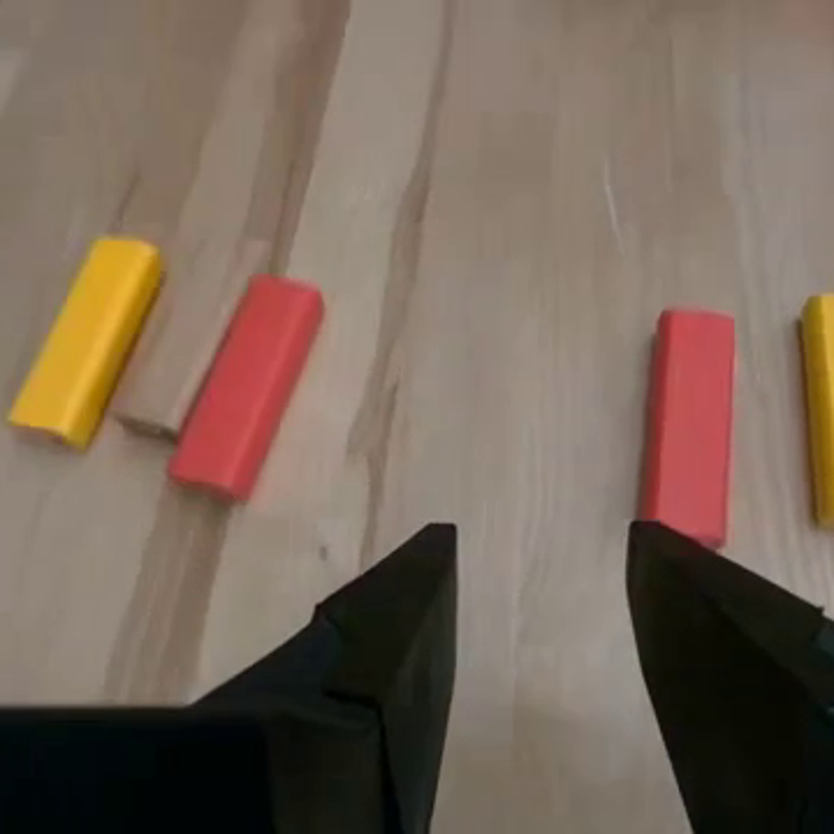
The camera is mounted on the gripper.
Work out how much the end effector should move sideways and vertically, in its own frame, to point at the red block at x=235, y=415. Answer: 8.7 centimetres to the left / 2.5 centimetres down
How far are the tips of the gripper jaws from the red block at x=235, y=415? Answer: 15.5 centimetres
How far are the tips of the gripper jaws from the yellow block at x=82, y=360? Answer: 20.1 centimetres
